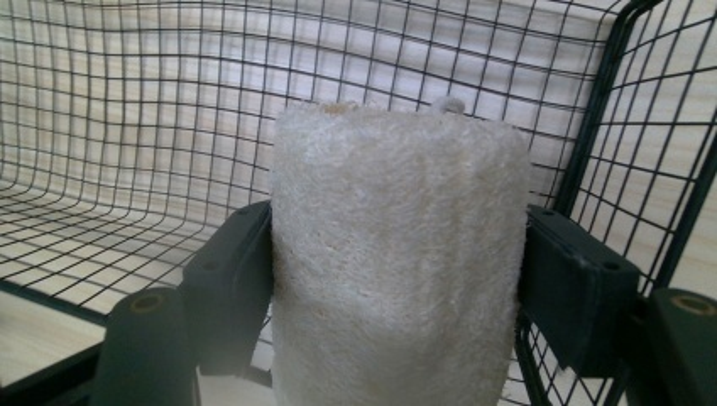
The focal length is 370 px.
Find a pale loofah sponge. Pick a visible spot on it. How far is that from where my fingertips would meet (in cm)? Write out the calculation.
Where the fingertips would meet: at (386, 224), depth ≈ 11.2 cm
Pale loofah sponge: at (399, 200), depth ≈ 6.7 cm
Forward = object depth - fingertip depth = 6.7 - 11.2 = -4.5 cm
Right of the fingertips ≈ -0.1 cm
Down from the fingertips ≈ -0.7 cm
Distance = √(forward² + right² + down²) = √((-4.5)² + (-0.1)² + (-0.7)²) = 4.6 cm
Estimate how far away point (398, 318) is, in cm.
7.1
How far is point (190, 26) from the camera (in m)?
0.189
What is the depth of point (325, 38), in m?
0.172
